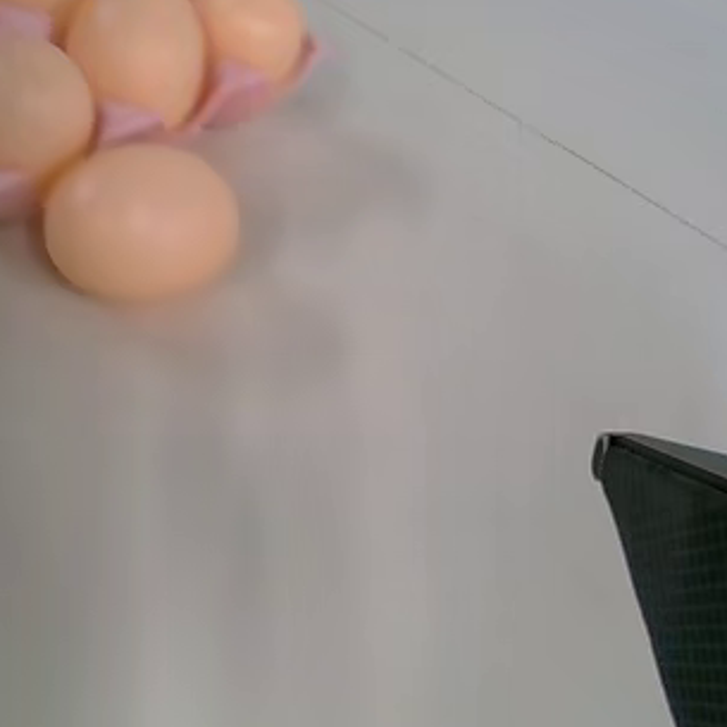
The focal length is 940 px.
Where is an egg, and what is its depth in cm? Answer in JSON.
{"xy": [141, 220], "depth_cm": 21.7}
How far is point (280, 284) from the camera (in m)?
0.264
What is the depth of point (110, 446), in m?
0.216
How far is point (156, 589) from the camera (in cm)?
19.4
